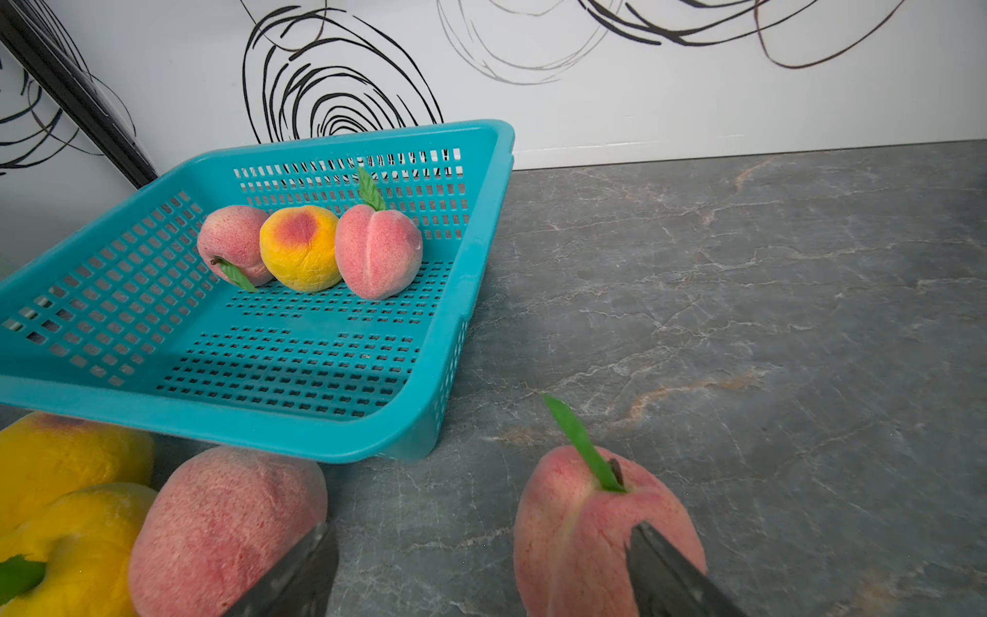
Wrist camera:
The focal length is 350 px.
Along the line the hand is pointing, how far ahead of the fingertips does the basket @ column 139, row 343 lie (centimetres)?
19.3
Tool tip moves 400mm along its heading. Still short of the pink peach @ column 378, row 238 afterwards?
no
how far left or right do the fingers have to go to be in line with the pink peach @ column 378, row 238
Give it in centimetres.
left by 8.5
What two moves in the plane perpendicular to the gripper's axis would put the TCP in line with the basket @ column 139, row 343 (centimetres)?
left by 30.4 and down by 7.4
